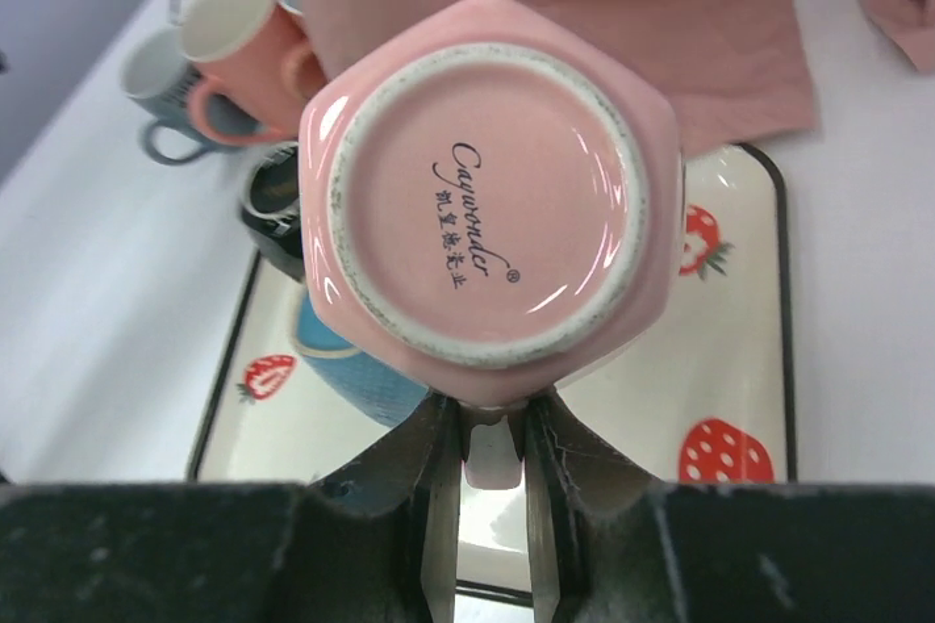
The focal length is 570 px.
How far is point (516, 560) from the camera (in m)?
0.292
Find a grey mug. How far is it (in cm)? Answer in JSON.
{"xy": [159, 75], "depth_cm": 45.1}
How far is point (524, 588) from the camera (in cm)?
28.4
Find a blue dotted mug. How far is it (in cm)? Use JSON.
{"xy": [384, 394], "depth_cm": 27.3}
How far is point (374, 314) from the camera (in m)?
0.088
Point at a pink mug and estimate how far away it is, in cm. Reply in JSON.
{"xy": [492, 171], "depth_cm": 8.6}
